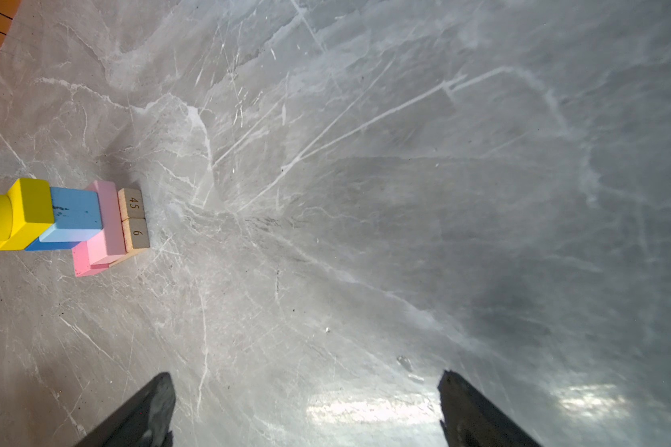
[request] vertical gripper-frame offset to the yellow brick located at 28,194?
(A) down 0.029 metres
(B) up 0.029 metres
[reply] B
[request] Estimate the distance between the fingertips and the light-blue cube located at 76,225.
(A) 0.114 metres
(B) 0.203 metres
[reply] B
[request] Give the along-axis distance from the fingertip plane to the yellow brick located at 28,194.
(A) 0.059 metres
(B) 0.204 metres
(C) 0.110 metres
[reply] C
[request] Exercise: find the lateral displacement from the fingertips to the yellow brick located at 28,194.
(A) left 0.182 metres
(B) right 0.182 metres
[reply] A
